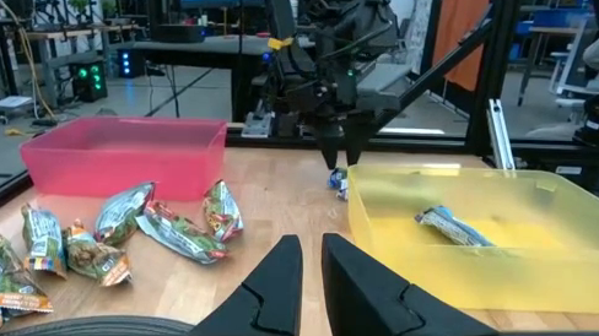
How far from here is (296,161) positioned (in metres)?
0.72

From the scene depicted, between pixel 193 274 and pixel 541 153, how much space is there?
696 mm

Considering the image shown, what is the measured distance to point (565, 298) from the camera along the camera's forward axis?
0.36m

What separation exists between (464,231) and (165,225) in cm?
33.2

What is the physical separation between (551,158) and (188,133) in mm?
676

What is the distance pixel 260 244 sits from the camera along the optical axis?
444mm

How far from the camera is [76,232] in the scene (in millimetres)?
383

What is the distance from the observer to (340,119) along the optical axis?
55.6 centimetres

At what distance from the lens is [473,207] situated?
1.723 feet

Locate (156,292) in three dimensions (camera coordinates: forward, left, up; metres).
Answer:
(0.354, 0.132, -0.115)

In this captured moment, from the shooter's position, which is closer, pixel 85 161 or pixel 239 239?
pixel 239 239

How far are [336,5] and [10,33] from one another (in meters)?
3.90

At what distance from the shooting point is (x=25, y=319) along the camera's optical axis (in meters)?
0.31

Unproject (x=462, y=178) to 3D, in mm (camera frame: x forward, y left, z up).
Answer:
(513, -203, -14)

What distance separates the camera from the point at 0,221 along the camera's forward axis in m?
0.46

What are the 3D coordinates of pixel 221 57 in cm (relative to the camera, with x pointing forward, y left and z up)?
(126.2, 25.1, 35.4)

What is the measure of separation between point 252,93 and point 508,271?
0.94 metres

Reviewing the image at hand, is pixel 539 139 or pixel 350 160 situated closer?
pixel 350 160

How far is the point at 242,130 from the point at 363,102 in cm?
34.8

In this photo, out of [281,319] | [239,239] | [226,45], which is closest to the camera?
[281,319]

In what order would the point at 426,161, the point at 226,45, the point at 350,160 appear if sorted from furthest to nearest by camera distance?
the point at 226,45 > the point at 426,161 > the point at 350,160

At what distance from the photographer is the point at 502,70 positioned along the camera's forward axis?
753 mm
